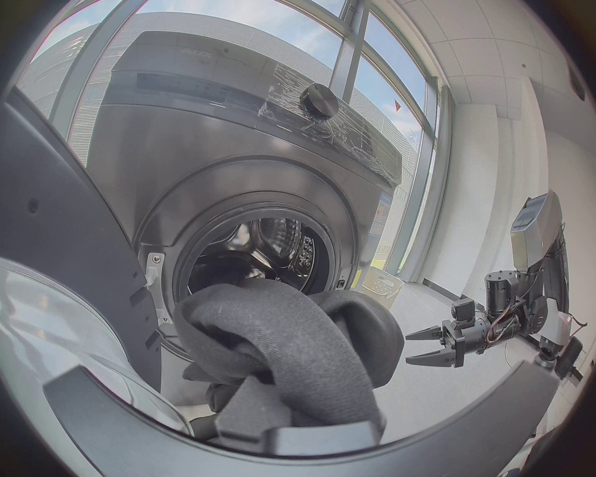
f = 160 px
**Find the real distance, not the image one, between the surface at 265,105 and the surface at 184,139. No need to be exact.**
4 inches

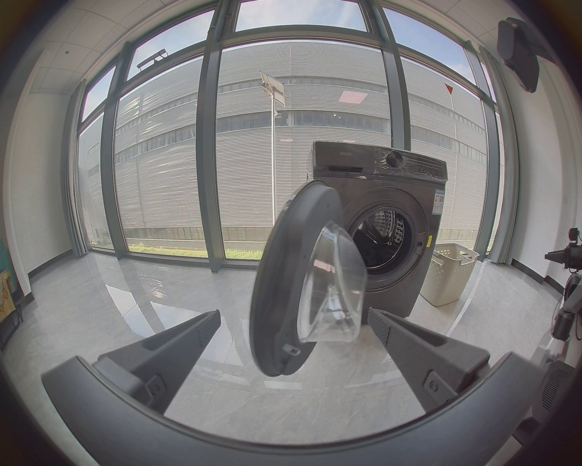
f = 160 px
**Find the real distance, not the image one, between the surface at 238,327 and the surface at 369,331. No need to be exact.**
26 inches

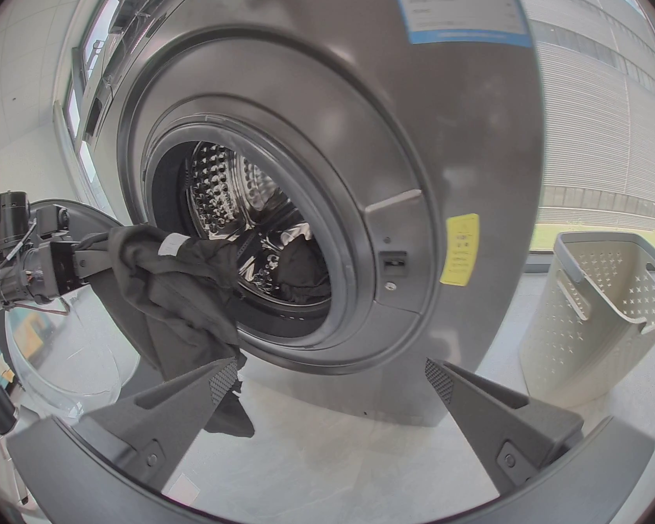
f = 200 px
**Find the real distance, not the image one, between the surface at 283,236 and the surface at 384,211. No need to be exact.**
19 inches

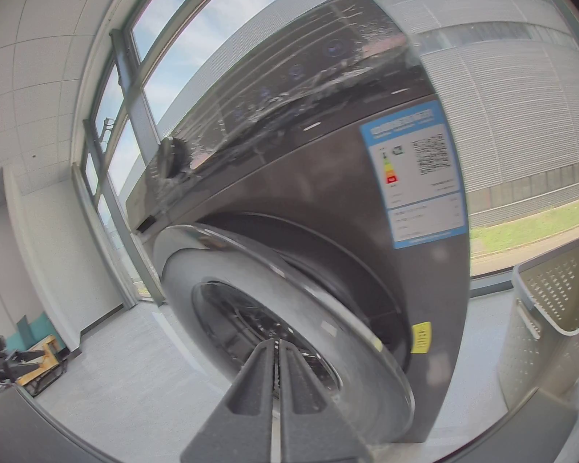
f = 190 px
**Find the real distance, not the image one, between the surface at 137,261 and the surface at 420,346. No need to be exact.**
109 inches

